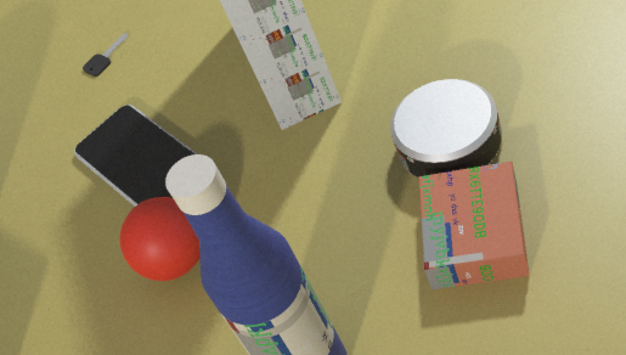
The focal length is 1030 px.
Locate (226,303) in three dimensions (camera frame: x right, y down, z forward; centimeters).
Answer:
(-5.3, 7.7, 63.0)

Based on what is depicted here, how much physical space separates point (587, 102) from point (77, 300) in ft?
1.46

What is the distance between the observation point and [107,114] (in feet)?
3.21

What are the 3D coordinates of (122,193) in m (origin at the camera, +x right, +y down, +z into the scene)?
(-0.166, 0.014, 0.900)

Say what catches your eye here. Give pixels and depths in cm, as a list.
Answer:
- bottle (259,287): 62.3 cm
- ball (159,240): 78.7 cm
- phone (131,155): 92.5 cm

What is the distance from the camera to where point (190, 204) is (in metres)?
0.57

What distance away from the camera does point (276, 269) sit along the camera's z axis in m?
0.63

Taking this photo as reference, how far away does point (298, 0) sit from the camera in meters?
0.81

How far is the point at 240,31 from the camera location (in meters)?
0.81

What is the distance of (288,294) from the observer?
0.64 metres

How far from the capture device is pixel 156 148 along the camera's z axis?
3.020ft

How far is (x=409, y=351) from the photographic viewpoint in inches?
28.89
